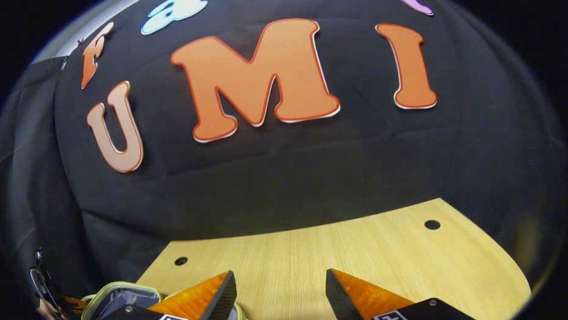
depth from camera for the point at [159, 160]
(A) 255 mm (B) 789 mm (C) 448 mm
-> (C)
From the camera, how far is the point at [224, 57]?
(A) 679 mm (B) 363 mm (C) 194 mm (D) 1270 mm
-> (B)
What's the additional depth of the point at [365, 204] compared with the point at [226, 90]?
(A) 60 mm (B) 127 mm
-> (B)
